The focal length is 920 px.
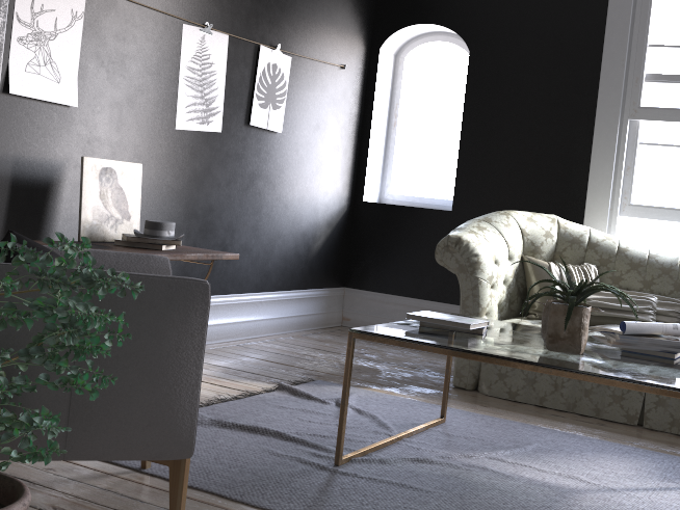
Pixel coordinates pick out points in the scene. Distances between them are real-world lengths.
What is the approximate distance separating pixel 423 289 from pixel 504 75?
1861mm

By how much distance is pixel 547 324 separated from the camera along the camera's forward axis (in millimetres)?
3693

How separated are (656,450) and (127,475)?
8.61ft

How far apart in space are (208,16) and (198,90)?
0.49m

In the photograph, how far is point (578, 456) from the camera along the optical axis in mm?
4289

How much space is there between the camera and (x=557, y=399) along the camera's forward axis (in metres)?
5.31

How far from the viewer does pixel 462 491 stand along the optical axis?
359cm

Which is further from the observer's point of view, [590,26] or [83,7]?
[590,26]

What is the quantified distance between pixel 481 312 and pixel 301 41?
2.62 metres

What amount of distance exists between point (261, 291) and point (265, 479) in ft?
11.3

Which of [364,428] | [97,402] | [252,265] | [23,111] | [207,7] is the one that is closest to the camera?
[97,402]

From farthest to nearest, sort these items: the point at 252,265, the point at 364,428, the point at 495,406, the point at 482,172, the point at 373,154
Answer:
1. the point at 373,154
2. the point at 482,172
3. the point at 252,265
4. the point at 495,406
5. the point at 364,428

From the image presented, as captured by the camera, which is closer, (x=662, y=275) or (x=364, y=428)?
(x=364, y=428)

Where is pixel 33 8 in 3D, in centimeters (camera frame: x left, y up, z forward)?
(156, 126, 478)

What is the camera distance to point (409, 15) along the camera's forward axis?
25.1ft

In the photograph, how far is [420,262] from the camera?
7612mm

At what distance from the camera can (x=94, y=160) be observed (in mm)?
4889

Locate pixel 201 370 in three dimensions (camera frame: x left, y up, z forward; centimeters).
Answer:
(41, -34, 280)

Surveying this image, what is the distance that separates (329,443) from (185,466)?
1.35 m

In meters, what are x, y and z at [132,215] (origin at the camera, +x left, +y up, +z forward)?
(1.14, 0.22, 5.16)

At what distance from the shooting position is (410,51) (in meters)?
7.98

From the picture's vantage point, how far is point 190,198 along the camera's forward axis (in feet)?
19.9

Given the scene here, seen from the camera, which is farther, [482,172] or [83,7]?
[482,172]
